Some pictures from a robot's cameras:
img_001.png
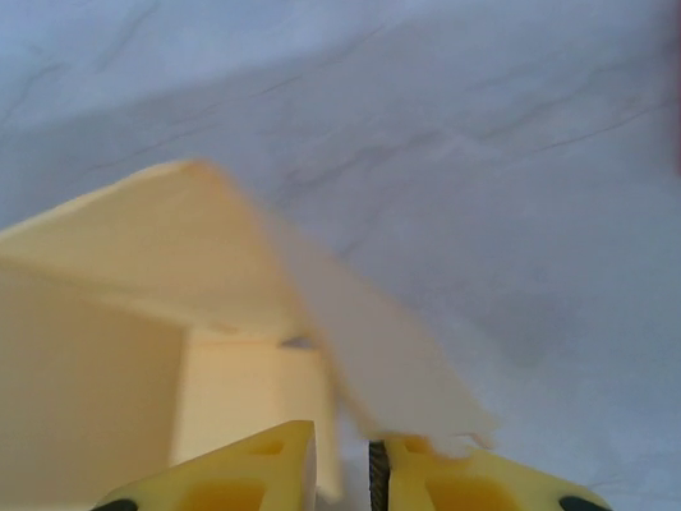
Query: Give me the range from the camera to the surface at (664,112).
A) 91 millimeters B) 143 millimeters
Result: B) 143 millimeters
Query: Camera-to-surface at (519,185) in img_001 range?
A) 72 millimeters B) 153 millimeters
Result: B) 153 millimeters
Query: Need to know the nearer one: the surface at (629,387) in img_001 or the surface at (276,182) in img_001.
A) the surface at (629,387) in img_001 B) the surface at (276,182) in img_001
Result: A) the surface at (629,387) in img_001
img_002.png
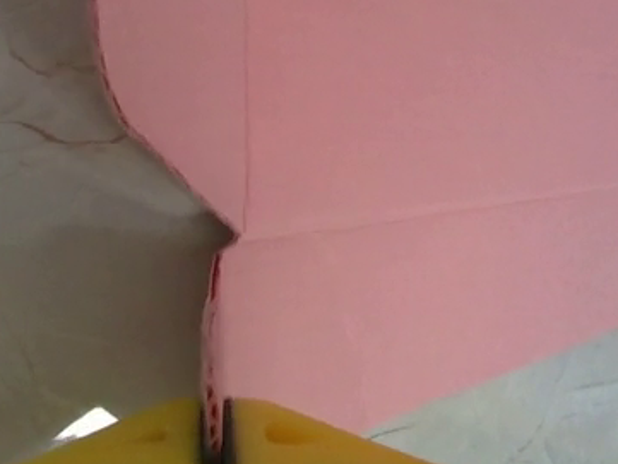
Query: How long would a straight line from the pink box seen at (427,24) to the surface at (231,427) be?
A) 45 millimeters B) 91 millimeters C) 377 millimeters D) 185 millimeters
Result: B) 91 millimeters
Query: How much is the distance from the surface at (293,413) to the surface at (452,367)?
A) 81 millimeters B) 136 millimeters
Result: A) 81 millimeters
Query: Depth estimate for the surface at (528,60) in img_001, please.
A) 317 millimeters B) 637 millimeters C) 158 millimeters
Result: C) 158 millimeters
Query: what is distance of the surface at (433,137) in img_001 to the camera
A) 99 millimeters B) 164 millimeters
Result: B) 164 millimeters
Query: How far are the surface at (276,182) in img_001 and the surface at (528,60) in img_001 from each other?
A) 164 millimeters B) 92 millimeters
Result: B) 92 millimeters
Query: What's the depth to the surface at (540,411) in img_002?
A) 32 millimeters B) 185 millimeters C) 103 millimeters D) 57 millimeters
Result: B) 185 millimeters
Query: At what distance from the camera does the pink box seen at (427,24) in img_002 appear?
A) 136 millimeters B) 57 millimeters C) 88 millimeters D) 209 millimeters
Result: A) 136 millimeters
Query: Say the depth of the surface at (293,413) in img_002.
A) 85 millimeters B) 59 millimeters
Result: A) 85 millimeters
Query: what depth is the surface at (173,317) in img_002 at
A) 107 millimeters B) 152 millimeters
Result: A) 107 millimeters
